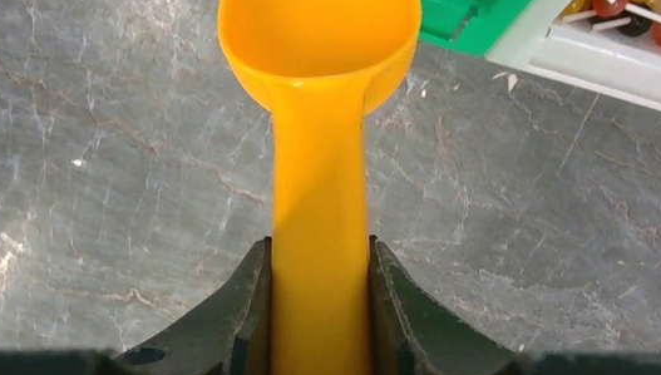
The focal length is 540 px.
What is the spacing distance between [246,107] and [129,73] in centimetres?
5.8

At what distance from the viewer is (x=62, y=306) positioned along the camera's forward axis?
0.312m

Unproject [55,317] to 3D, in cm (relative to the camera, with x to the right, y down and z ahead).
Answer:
(-16.1, 7.6, 31.5)

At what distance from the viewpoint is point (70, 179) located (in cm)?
28.3

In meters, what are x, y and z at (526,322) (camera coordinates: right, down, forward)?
(0.113, 0.078, 0.311)

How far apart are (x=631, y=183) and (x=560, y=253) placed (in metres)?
0.051

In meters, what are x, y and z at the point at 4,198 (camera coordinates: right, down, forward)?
(-0.174, 0.006, 0.287)

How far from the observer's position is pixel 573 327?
31.2 cm

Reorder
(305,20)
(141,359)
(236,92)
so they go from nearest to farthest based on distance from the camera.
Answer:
1. (141,359)
2. (305,20)
3. (236,92)

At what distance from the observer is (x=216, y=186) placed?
0.928ft

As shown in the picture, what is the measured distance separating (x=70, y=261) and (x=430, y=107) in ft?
0.698

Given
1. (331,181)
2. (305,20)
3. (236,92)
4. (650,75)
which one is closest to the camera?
(331,181)

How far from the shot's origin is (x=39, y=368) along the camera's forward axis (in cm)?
3.4

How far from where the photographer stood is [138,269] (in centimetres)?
30.2

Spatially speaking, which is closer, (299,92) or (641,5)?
(299,92)

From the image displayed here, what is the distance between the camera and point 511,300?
30.5 centimetres

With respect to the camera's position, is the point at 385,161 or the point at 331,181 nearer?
the point at 331,181

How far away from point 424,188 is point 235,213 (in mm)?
100

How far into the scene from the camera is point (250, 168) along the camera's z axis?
279mm

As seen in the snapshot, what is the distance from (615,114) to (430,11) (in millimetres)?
119

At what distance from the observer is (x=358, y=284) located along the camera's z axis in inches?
4.66

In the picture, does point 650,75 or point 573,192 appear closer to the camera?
point 650,75

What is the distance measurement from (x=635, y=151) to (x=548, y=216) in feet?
0.173
